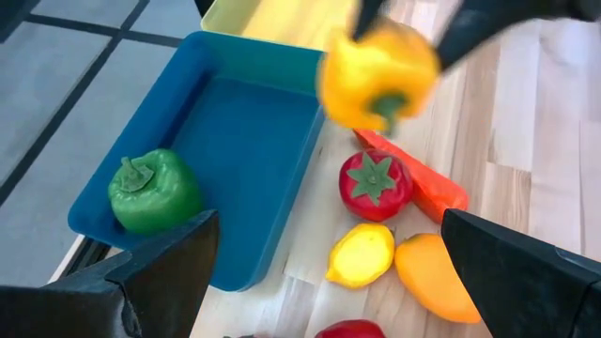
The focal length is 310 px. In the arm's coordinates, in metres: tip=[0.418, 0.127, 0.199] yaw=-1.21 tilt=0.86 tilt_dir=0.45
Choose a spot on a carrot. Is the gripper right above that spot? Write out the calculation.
Carrot: pixel (439, 195)
Where the gripper would land: (336, 295)
Error right in the picture ~ 0.101 m
Error up in the picture ~ 0.083 m
Picture right, in the arm's axes = (cos(yaw), sin(yaw)) = (cos(-1.21), sin(-1.21)) = (0.353, -0.936)
Picture up, in the arm's axes = (-sin(yaw), cos(yaw)) = (0.936, 0.353)
Move = error right * picture right + error up * picture up = 0.101 * (0.353, -0.936) + 0.083 * (0.936, 0.353) = (0.113, -0.065) m
New position = tip + move = (0.418, 0.127) + (0.113, -0.065) = (0.531, 0.062) m
Distance to move = sqrt(0.113**2 + (-0.065)**2) = 0.130 m
Lined up (within 0.02 m)? 0.130 >= 0.02, so no
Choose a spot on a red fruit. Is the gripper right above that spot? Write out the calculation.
Red fruit: pixel (374, 182)
Where the gripper would land: (336, 295)
Error right in the picture ~ 0.038 m
Error up in the picture ~ 0.083 m
Picture right, in the arm's axes = (cos(yaw), sin(yaw)) = (cos(-1.21), sin(-1.21)) = (0.353, -0.936)
Picture up, in the arm's axes = (-sin(yaw), cos(yaw)) = (0.936, 0.353)
Move = error right * picture right + error up * picture up = 0.038 * (0.353, -0.936) + 0.083 * (0.936, 0.353) = (0.091, -0.006) m
New position = tip + move = (0.418, 0.127) + (0.091, -0.006) = (0.509, 0.121) m
Distance to move = sqrt(0.091**2 + (-0.006)**2) = 0.091 m
Lined up (within 0.02 m)? 0.091 >= 0.02, so no
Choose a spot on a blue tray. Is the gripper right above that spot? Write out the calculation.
Blue tray: pixel (228, 111)
Where the gripper would land: (336, 295)
Error right in the picture ~ -0.126 m
Error up in the picture ~ 0.219 m
Picture right, in the arm's axes = (cos(yaw), sin(yaw)) = (cos(-1.21), sin(-1.21)) = (0.353, -0.936)
Picture up, in the arm's axes = (-sin(yaw), cos(yaw)) = (0.936, 0.353)
Move = error right * picture right + error up * picture up = -0.126 * (0.353, -0.936) + 0.219 * (0.936, 0.353) = (0.161, 0.195) m
New position = tip + move = (0.418, 0.127) + (0.161, 0.195) = (0.579, 0.322) m
Distance to move = sqrt(0.161**2 + 0.195**2) = 0.253 m
Lined up (within 0.02 m)? 0.253 >= 0.02, so no
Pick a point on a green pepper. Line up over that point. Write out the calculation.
Green pepper: pixel (155, 198)
Where the gripper would land: (336, 295)
Error right in the picture ~ -0.150 m
Error up in the picture ~ 0.069 m
Picture right, in the arm's axes = (cos(yaw), sin(yaw)) = (cos(-1.21), sin(-1.21)) = (0.353, -0.936)
Picture up, in the arm's axes = (-sin(yaw), cos(yaw)) = (0.936, 0.353)
Move = error right * picture right + error up * picture up = -0.150 * (0.353, -0.936) + 0.069 * (0.936, 0.353) = (0.012, 0.165) m
New position = tip + move = (0.418, 0.127) + (0.012, 0.165) = (0.430, 0.292) m
Distance to move = sqrt(0.012**2 + 0.165**2) = 0.165 m
Lined up before moving (within 0.02 m)? 0.165 >= 0.02, so no
